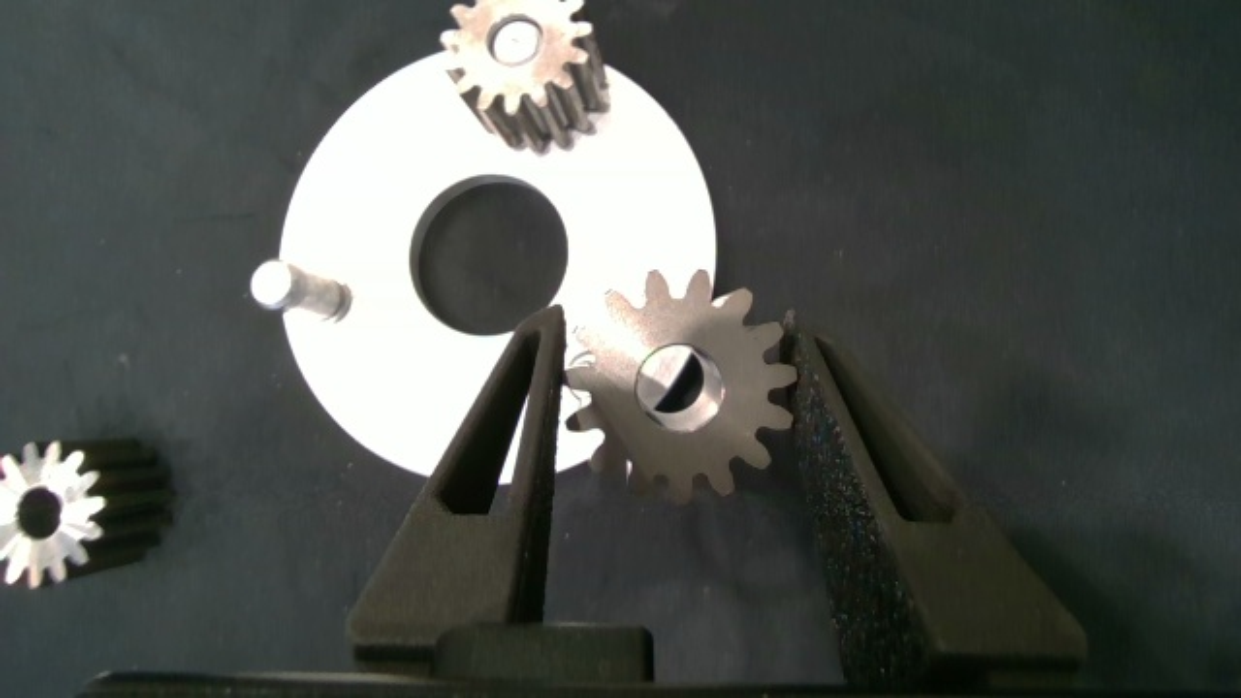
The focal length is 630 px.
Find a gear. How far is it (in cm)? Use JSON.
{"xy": [683, 443], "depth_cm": 10.9}
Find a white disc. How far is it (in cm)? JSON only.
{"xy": [394, 369], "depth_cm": 19.2}
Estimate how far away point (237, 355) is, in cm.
20.7
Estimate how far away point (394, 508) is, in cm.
19.6
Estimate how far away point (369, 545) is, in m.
0.195
